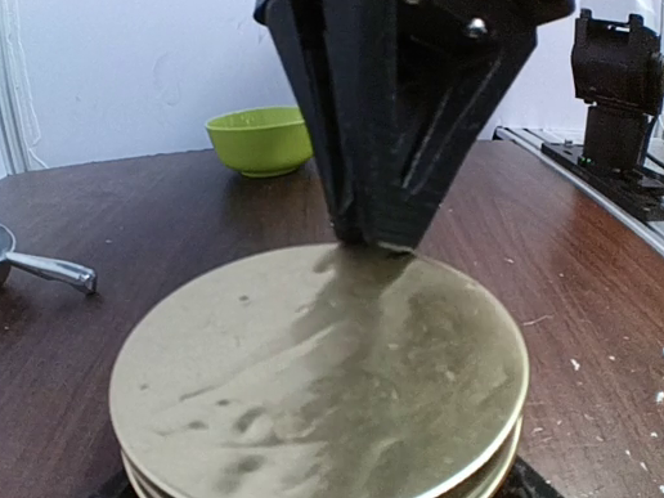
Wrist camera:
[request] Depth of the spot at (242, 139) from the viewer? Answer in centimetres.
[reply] 35.6 cm, roughly.
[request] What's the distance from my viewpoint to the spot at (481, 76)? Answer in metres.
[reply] It's about 0.103 m away.
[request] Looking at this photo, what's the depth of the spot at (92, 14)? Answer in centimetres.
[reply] Estimated at 46.8 cm.
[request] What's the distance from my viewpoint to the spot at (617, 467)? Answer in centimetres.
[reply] 11.2 cm or so.
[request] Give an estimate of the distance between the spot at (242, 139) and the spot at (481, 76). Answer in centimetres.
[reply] 28.2 cm or so.
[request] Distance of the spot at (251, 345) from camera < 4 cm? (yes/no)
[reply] no
